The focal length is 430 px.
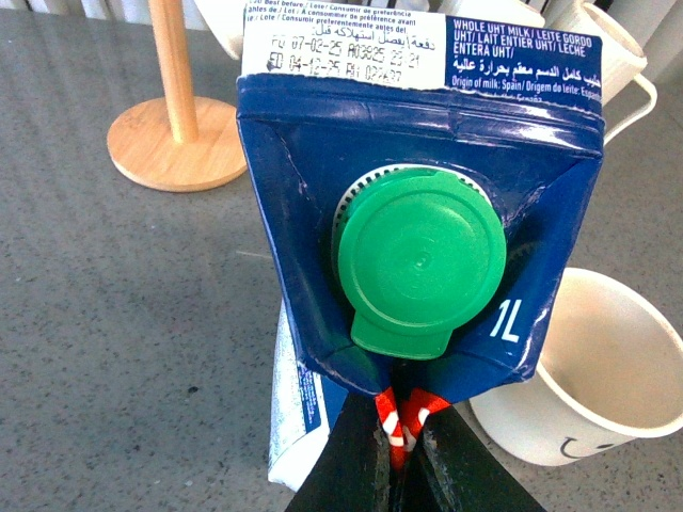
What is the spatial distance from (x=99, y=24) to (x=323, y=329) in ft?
1.963

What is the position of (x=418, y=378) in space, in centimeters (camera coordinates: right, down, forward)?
(1.5, 2.2, 8.0)

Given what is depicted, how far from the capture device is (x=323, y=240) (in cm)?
8.1

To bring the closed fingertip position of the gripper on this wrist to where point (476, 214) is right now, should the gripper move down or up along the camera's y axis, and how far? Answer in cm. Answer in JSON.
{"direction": "up", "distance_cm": 3.0}

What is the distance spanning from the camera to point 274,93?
7.5 centimetres

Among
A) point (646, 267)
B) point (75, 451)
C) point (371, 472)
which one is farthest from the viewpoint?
point (646, 267)

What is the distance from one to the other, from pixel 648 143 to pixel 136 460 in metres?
0.652

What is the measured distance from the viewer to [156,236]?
1.047 feet

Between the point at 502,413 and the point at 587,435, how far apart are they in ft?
0.146

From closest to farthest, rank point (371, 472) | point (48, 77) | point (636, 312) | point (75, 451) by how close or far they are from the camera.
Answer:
point (371, 472) < point (75, 451) < point (636, 312) < point (48, 77)

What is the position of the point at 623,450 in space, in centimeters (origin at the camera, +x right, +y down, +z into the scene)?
(17.9, 11.9, 26.8)

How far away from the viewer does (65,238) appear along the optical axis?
30.5cm

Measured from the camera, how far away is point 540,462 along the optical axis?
24.2 cm

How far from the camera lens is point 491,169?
0.080 meters

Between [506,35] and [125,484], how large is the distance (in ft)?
0.819

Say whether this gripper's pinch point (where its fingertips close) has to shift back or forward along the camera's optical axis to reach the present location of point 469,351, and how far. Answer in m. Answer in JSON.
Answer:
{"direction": "back", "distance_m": 0.021}

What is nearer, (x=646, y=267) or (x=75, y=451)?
(x=75, y=451)

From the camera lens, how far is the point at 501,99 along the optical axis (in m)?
0.078

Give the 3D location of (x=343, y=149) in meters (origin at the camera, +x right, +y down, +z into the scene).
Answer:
(0.000, -0.021, 0.078)

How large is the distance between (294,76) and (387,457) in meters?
0.067

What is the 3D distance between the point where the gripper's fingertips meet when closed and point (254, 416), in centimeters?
17.1

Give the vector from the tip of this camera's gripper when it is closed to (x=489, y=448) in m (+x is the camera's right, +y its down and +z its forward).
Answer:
(0.080, 0.090, 0.153)

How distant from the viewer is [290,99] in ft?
0.247

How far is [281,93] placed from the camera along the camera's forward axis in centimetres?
7.5

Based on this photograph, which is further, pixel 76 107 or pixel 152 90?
pixel 152 90

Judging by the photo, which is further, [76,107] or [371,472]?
[76,107]

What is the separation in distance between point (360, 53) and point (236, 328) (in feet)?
0.760
